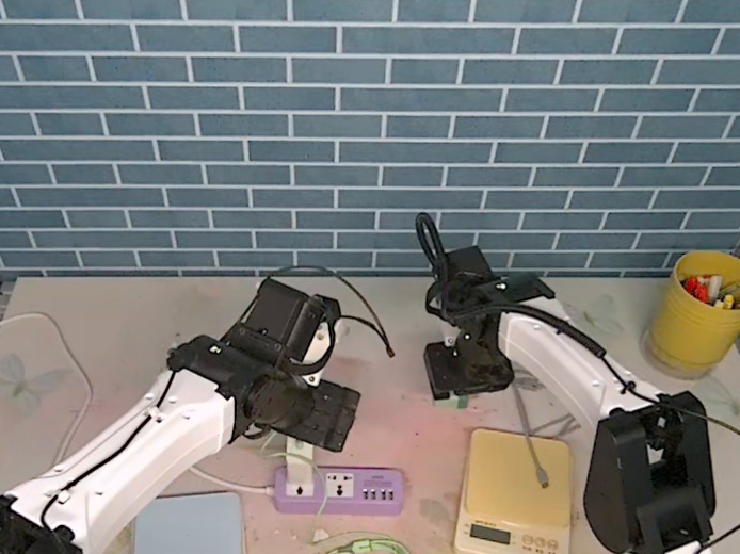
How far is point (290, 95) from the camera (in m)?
1.01
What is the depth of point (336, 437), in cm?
79.7
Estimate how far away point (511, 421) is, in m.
1.07
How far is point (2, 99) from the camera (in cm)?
101.5
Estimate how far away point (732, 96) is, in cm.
102.7
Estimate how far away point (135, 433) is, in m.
0.55
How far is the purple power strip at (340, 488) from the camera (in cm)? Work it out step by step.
Real span: about 16.5 cm
Edges: (273, 488), (406, 488)
Apparent span = 406 - 273 = 133 px
Focal length: about 780 px
Distance = focal length * real span / apparent span = 780 * 16.5 / 133 = 96.8 cm
